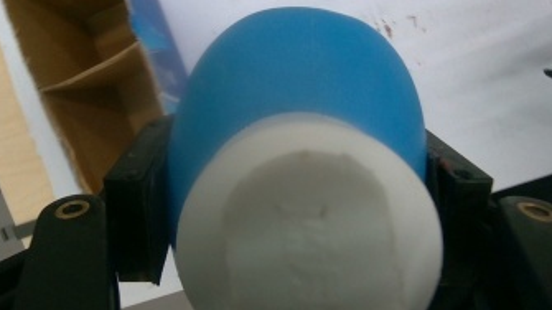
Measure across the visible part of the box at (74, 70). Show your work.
True span ≈ 10.1 cm
Edge pixels: (35, 85), (141, 45)
Apparent span = √((141 - 35)² + (85 - 45)²) = 113 px
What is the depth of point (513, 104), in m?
0.446
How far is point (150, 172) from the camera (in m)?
0.077
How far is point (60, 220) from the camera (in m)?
0.065
